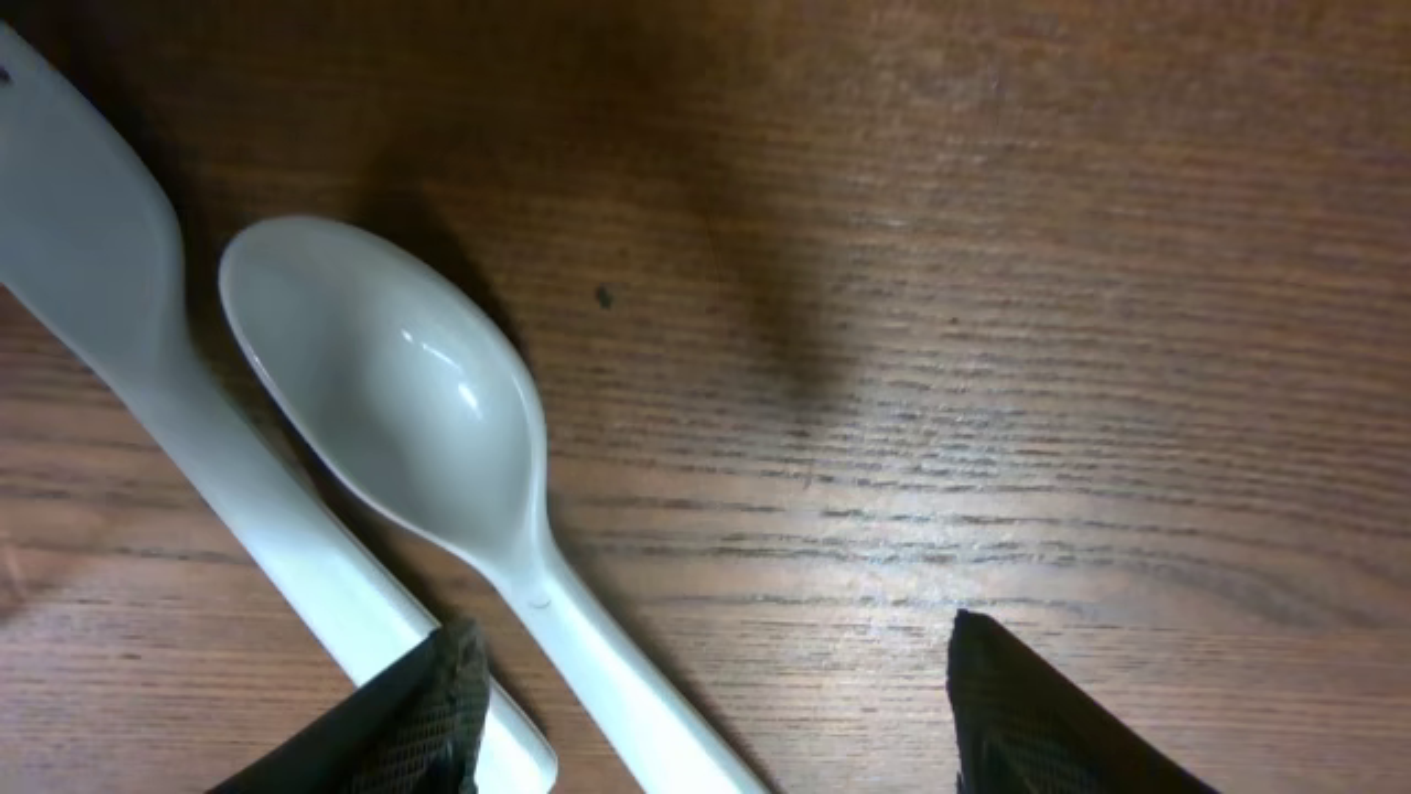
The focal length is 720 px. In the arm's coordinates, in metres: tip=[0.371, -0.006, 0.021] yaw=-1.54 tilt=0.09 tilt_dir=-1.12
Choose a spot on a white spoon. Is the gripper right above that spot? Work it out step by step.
White spoon: pixel (389, 367)
Spot straight below the gripper: (684, 530)
Gap right in the image ~ -0.042 m
Gap up in the image ~ 0.034 m
Image right, in the arm's axes = (cos(yaw), sin(yaw)) = (cos(-1.54), sin(-1.54)) = (0.031, -1.000)
Image up, in the arm's axes = (-sin(yaw), cos(yaw)) = (1.000, 0.031)
Move = gap right * image right + gap up * image up = -0.042 * (0.031, -1.000) + 0.034 * (1.000, 0.031) = (0.033, 0.043) m
Target = tip + move = (0.371, -0.006) + (0.033, 0.043) = (0.404, 0.037) m
Distance to move = sqrt(0.033**2 + 0.043**2) = 0.054 m
Lined up (within 0.02 m)? 0.054 >= 0.02, so no
